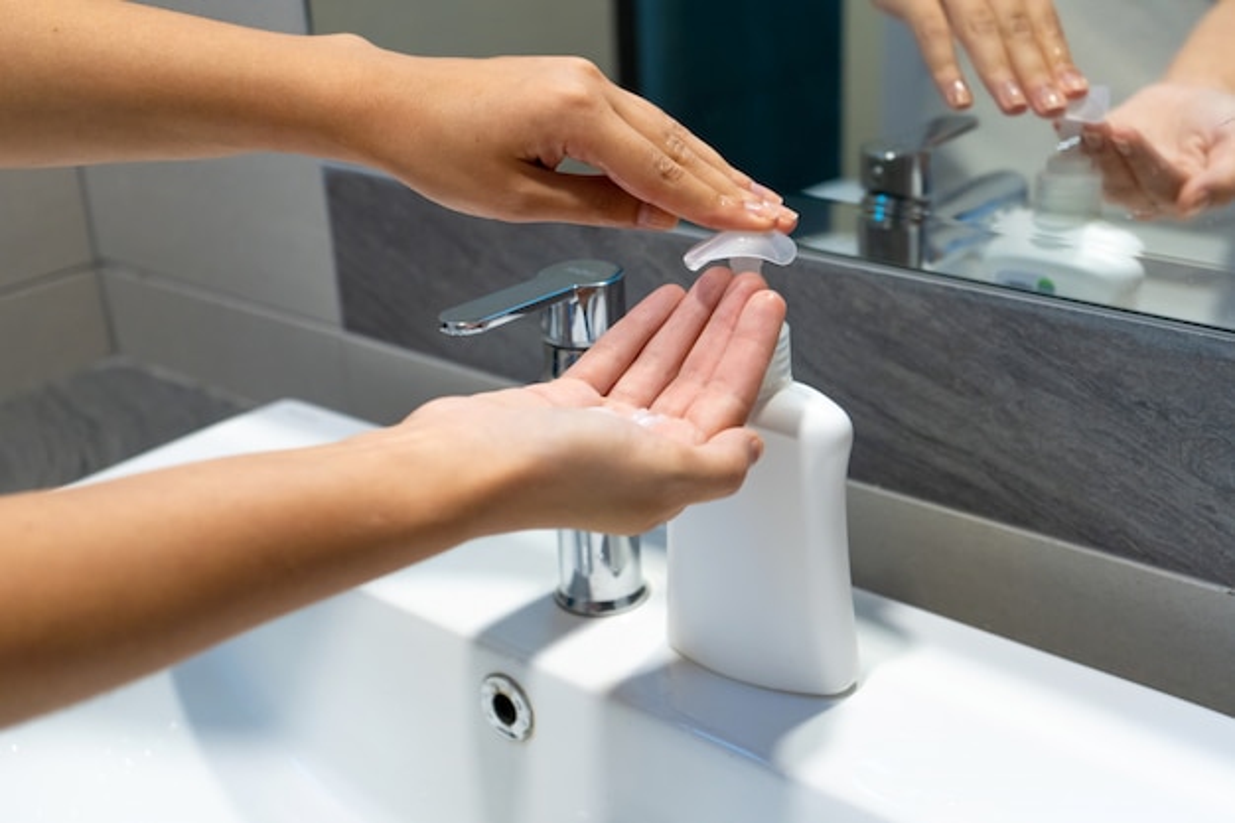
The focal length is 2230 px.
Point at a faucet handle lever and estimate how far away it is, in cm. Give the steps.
Pixel: (537, 299)
Opposite edges: (440, 322), (622, 275)
Apparent span = sqrt((622 - 440)^2 + (322 - 275)^2) = 188 px
Real span ≈ 7.9 cm
Depth = focal length * real span / apparent span = 2230 * 7.9 / 188 = 93.7 cm
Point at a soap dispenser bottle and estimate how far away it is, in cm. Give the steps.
Pixel: (774, 543)
Opposite edges: (766, 685), (786, 239)
Apparent span = sqrt((786 - 766)^2 + (685 - 239)^2) = 446 px
Real span ≈ 18.3 cm
Depth = focal length * real span / apparent span = 2230 * 18.3 / 446 = 91.5 cm
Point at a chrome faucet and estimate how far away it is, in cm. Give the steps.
Pixel: (565, 340)
Opposite edges: (545, 269), (608, 612)
Apparent span = sqrt((608 - 545)^2 + (612 - 269)^2) = 349 px
Real span ≈ 15.0 cm
Depth = focal length * real span / apparent span = 2230 * 15.0 / 349 = 95.8 cm
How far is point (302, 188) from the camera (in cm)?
123.3
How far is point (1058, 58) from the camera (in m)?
0.969
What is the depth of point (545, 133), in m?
0.916
